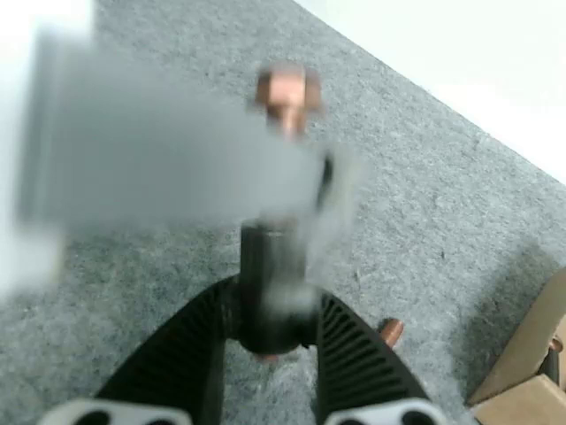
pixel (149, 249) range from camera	21.2 centimetres
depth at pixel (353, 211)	27.9 centimetres
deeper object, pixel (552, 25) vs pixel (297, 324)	pixel (552, 25)
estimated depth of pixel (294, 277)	11.3 centimetres
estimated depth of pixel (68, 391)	15.9 centimetres
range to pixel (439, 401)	20.2 centimetres
